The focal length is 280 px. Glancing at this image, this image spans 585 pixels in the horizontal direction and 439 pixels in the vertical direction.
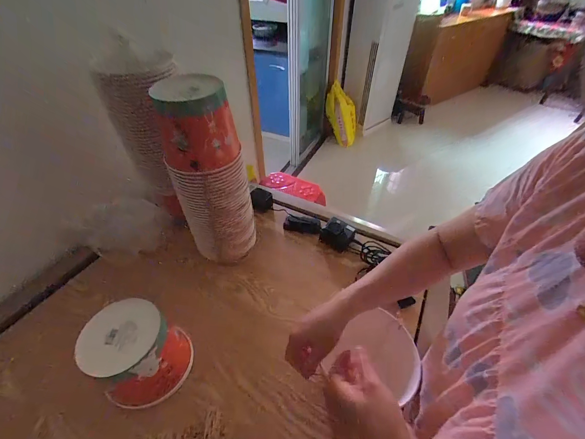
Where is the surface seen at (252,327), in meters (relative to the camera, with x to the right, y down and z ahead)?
(-0.088, 0.239, 0.610)

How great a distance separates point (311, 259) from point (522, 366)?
0.515 m

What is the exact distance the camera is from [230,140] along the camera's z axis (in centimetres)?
53.2

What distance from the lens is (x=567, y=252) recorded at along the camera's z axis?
23.2cm

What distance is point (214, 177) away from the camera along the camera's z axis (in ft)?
1.792

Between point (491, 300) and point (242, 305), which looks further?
point (242, 305)

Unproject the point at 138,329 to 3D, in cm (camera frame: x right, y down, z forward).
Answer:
(-25.8, 18.5, 46.4)

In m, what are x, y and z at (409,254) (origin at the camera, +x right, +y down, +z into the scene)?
(0.183, 0.055, 0.434)

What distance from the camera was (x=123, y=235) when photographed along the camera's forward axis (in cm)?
75.9

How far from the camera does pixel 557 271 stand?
0.235 metres

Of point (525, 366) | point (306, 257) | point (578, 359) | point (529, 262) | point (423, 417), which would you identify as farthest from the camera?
point (306, 257)

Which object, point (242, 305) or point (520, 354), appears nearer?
point (520, 354)

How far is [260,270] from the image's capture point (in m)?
0.718

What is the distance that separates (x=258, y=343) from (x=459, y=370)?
15.53 inches

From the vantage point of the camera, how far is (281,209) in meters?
0.840

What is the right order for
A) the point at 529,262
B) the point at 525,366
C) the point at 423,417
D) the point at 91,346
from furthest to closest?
1. the point at 91,346
2. the point at 423,417
3. the point at 529,262
4. the point at 525,366

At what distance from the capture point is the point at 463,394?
28.9cm

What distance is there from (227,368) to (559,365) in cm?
52.0

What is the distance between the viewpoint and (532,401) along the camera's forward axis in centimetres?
22.0

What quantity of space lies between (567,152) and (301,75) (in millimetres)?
1492

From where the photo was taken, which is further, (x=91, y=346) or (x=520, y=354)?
(x=91, y=346)

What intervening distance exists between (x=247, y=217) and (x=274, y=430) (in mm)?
434

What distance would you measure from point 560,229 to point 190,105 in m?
0.500
